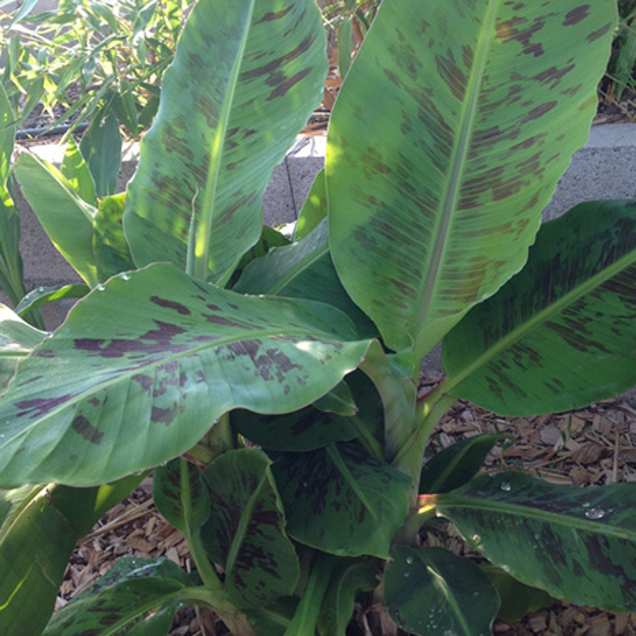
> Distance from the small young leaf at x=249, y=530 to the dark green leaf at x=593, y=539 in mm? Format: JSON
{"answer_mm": 300}
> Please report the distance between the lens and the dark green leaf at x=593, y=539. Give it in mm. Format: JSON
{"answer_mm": 1063}
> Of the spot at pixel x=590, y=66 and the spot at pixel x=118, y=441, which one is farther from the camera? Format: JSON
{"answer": "spot at pixel x=590, y=66"}
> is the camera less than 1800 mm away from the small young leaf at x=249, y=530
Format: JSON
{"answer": true}
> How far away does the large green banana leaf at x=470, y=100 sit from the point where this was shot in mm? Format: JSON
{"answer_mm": 989}
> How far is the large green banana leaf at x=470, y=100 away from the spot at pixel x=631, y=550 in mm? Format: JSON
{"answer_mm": 412}
